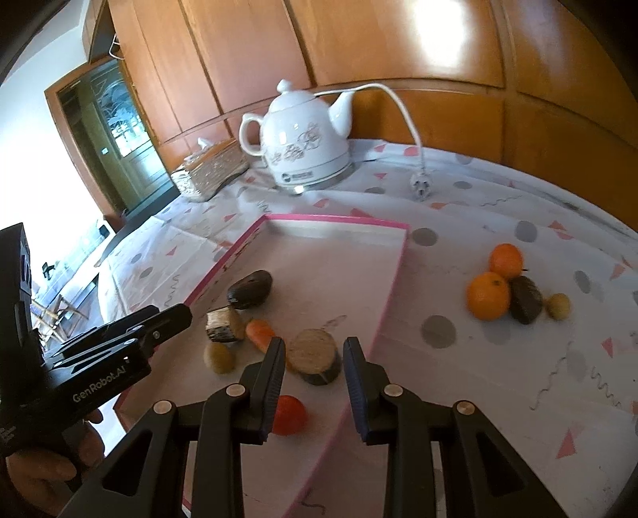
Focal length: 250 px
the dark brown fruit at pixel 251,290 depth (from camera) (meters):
0.22
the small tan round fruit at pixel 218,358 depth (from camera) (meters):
0.18
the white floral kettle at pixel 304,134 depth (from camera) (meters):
0.33
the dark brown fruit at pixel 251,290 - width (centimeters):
3
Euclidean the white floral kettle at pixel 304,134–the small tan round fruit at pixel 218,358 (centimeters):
32
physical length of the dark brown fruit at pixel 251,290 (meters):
0.05
